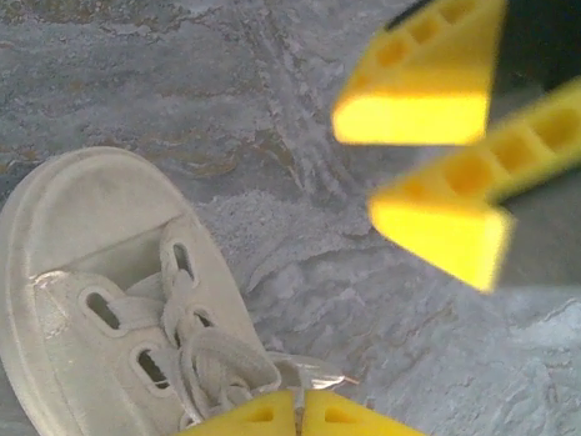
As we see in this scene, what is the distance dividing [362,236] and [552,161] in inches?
8.59

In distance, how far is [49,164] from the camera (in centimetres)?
20.4

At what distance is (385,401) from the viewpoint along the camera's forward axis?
0.294 meters

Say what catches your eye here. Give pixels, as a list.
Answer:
- lace (216, 369)

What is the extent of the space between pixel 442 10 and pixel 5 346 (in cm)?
20.1

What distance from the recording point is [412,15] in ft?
0.538

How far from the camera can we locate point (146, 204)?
0.210m

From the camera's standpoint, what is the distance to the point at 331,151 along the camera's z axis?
0.343 m

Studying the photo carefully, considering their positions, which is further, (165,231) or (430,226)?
(165,231)

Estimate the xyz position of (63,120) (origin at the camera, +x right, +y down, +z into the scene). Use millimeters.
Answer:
(-119, -51, 258)

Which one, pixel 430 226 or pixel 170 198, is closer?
pixel 430 226

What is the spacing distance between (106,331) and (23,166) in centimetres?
10.9

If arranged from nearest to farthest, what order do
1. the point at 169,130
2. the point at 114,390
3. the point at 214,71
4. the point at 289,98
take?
1. the point at 114,390
2. the point at 169,130
3. the point at 214,71
4. the point at 289,98

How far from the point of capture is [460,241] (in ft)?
0.414

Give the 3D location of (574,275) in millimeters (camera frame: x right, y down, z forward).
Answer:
(81, 16, 139)

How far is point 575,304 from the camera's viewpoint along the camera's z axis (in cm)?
42.0

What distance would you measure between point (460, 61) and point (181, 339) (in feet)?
0.449

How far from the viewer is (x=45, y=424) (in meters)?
0.185
